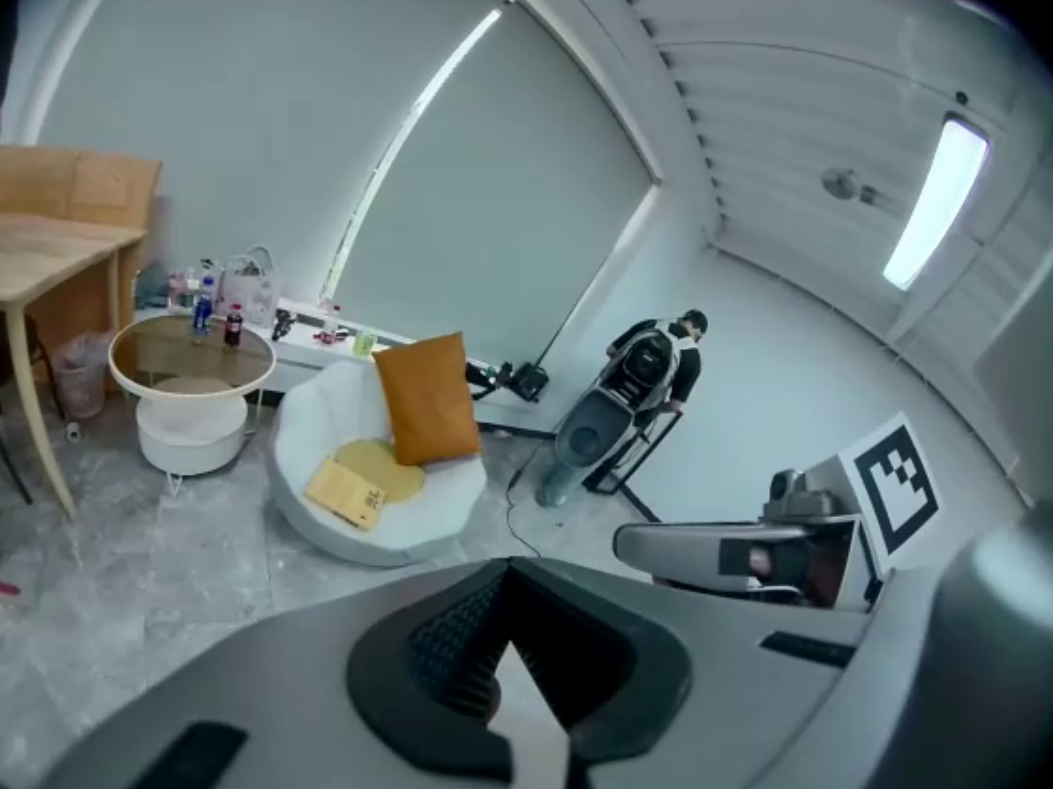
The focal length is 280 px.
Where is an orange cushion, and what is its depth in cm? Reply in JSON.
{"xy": [428, 399], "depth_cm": 114.0}
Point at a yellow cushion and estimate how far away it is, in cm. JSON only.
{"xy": [374, 459], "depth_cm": 111.9}
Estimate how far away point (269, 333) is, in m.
1.08
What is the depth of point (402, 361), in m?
1.14
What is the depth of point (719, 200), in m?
1.88
